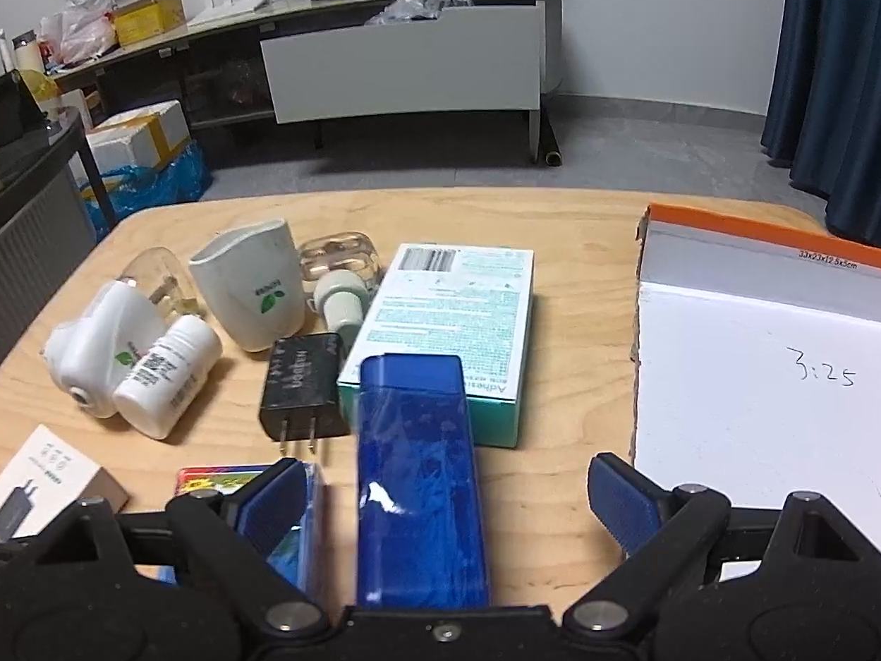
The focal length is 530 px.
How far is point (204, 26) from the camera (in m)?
1.094
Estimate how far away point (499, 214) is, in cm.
34.5
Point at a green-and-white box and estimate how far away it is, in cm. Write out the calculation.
Location: (444, 299)
Edge pixels: (360, 333), (525, 349)
Apparent size = √((525 − 360)² + (349 − 333)²) = 166 px
True size ≈ 6.9 cm
Distance = focal length × true size ÷ apparent size = 530 × 6.9 ÷ 166 = 22.0 cm
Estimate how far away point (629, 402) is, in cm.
22.3
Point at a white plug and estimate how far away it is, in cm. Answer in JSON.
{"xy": [338, 293], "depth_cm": 25.3}
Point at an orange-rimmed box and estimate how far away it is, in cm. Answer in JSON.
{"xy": [797, 360], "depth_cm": 22.5}
